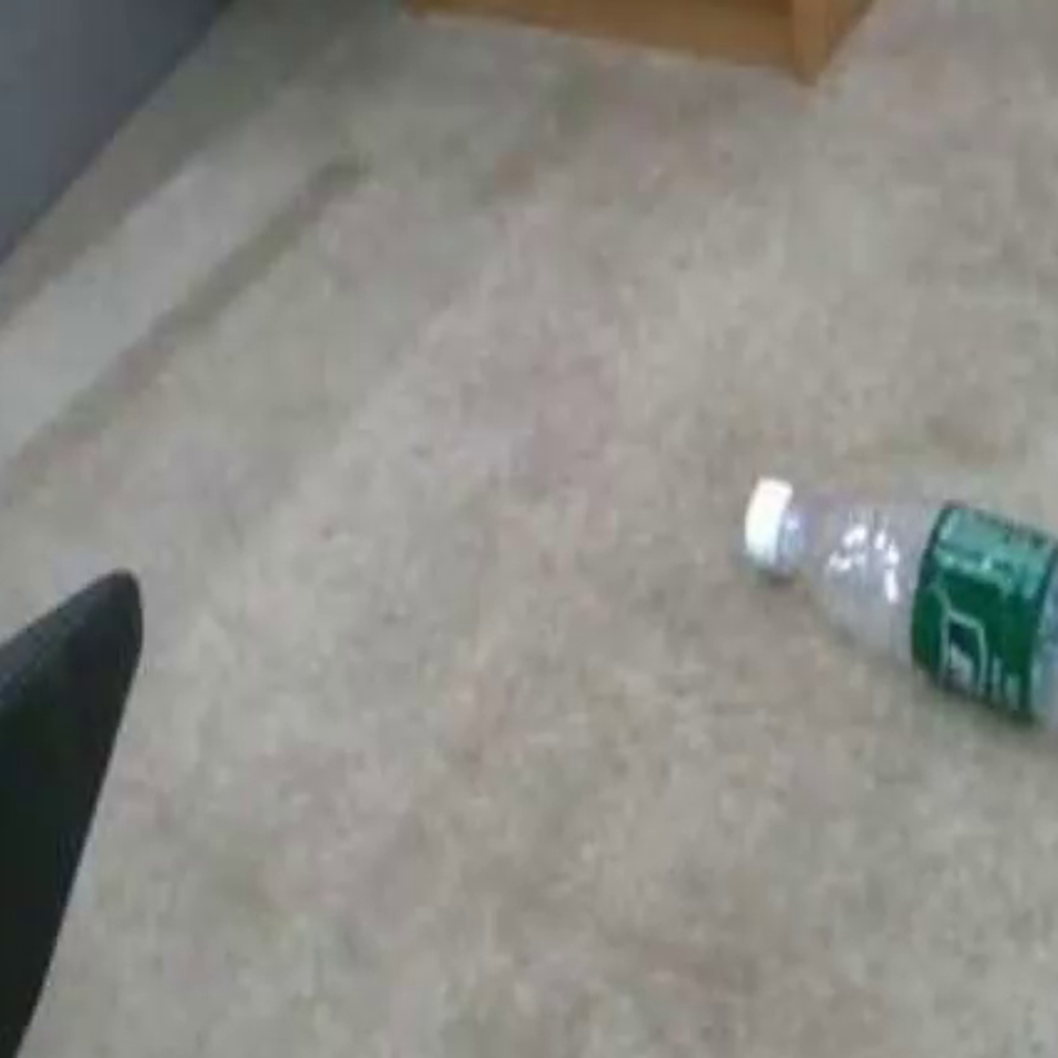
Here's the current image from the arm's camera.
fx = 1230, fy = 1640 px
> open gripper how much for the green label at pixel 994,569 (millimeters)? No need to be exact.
around 49 millimetres
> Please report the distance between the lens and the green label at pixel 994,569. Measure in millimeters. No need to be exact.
around 511 millimetres
